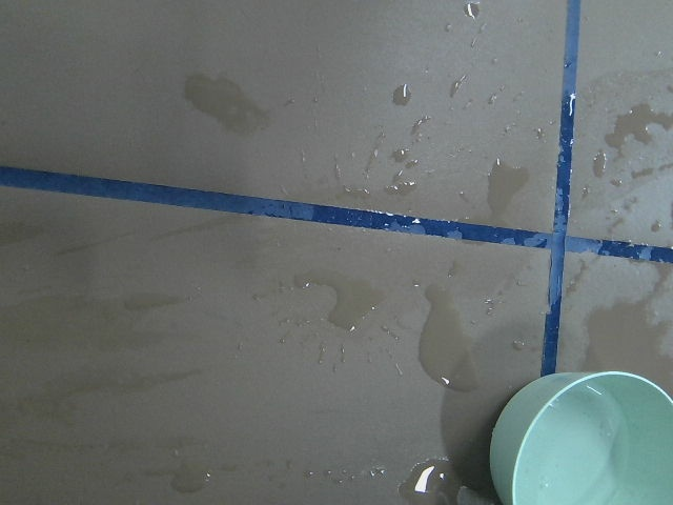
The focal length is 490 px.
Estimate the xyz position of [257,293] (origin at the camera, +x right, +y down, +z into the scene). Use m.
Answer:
(-0.045, 0.021, 0.274)

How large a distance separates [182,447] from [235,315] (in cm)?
7.6

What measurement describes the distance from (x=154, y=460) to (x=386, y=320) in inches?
5.85

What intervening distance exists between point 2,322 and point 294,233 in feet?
0.509

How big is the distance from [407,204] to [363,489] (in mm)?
170

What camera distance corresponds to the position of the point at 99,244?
25.5 cm

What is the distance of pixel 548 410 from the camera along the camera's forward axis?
306 millimetres

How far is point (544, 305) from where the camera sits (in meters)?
0.314

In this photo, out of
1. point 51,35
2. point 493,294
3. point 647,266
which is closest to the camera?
point 51,35

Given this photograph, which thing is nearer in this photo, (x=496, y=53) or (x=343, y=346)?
(x=343, y=346)

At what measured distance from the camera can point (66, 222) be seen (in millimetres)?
252

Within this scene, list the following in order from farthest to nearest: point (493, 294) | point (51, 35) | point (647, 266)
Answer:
point (647, 266) > point (493, 294) > point (51, 35)

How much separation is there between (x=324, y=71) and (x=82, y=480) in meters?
0.258

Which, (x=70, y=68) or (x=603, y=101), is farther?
(x=603, y=101)

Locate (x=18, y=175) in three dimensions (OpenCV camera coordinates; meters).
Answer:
(-0.161, -0.041, 0.247)

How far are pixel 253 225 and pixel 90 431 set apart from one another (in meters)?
0.137

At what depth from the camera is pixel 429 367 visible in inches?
11.67

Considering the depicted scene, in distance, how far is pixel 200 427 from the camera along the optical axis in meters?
0.267

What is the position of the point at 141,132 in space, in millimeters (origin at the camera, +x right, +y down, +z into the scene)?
(-104, -66, 260)

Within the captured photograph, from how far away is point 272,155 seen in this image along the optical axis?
0.276m

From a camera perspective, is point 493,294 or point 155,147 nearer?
point 155,147

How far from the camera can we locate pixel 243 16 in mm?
272

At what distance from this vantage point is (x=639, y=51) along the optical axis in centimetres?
33.1
